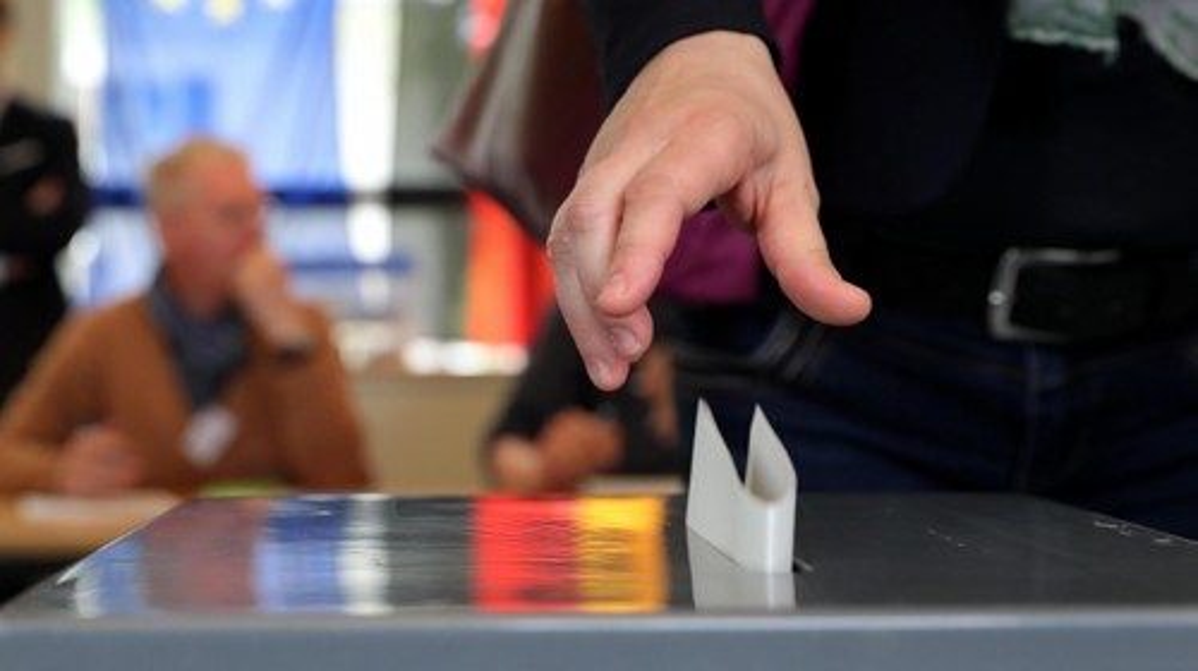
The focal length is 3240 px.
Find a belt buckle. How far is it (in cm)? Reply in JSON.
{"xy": [1009, 288], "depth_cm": 157.5}
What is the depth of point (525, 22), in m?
1.659
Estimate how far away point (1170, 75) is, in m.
1.582
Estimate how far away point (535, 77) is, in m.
1.647
